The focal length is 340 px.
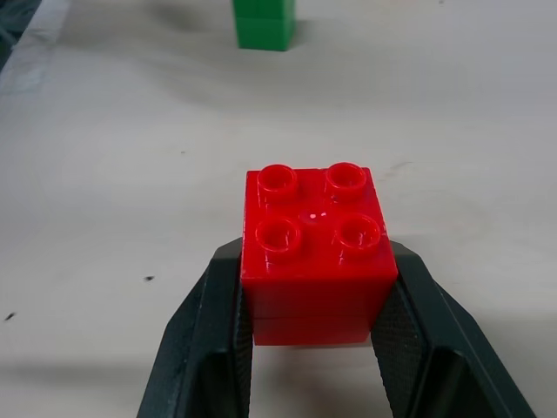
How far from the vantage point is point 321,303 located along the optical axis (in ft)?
0.242

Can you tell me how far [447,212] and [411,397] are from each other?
93 mm

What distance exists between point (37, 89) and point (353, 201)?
223 mm

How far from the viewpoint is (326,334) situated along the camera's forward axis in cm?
8.5

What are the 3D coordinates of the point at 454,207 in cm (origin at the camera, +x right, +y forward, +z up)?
(7.3, 13.9, 0.1)

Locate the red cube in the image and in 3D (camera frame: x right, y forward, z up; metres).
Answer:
[314, 252], at (0.008, 0.071, -0.009)

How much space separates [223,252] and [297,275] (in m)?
0.021

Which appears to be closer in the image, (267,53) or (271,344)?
(271,344)

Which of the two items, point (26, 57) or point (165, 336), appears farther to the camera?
point (26, 57)

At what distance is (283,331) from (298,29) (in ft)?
0.678

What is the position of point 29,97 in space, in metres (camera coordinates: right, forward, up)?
(-0.150, 0.207, 0.068)

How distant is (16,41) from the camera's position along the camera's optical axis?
24.5cm

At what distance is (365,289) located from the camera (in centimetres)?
7.0

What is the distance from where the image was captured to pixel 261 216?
3.05 inches

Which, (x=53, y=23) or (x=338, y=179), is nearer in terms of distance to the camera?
(x=338, y=179)

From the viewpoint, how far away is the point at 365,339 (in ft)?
0.282

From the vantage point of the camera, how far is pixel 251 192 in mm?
83

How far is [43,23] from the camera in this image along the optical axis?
25.7 cm
